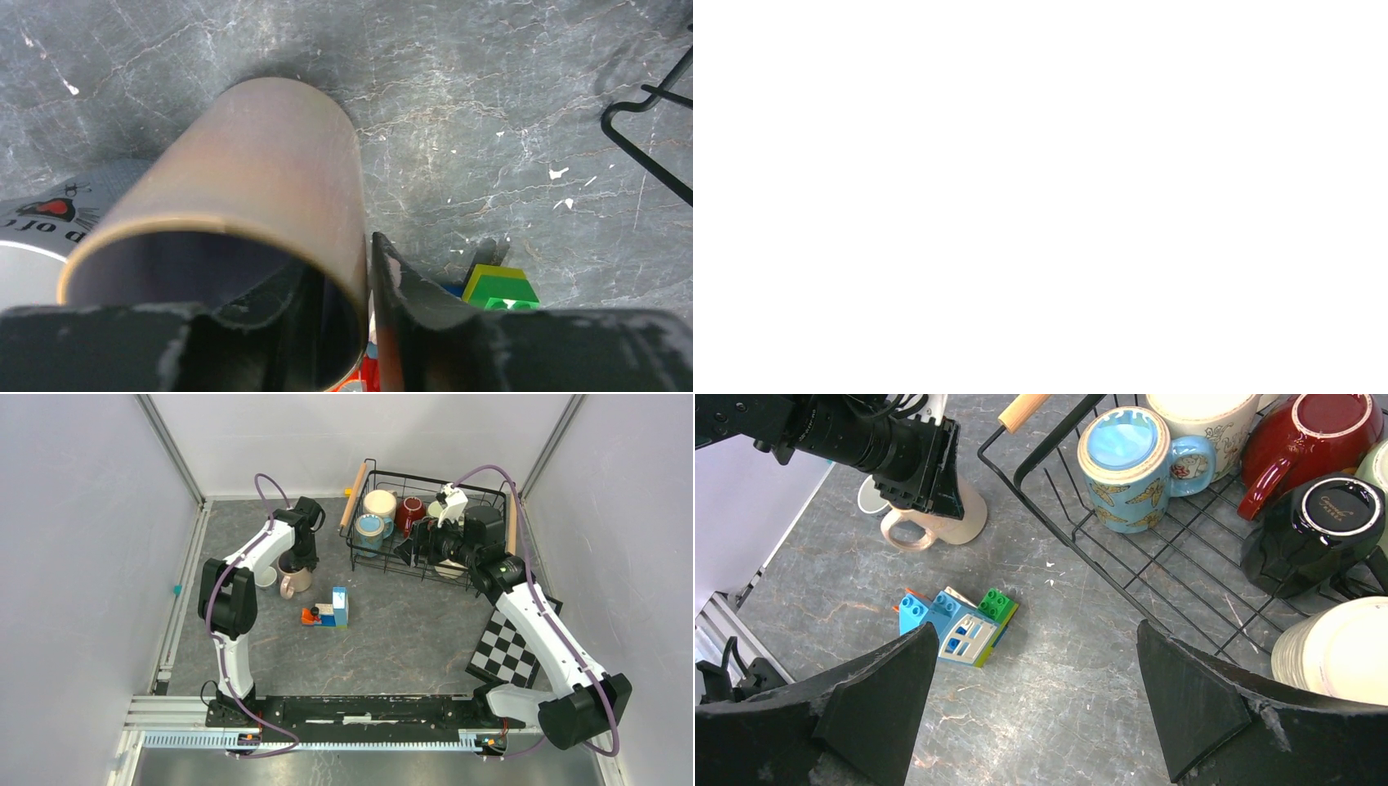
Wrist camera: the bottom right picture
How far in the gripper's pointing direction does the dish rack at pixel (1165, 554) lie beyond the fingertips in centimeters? 21.4 cm in the pointing direction.
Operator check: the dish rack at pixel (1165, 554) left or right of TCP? I'd say right.
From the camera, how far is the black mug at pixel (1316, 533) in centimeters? 25.5 cm from the camera.
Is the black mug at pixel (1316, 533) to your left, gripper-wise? Nope
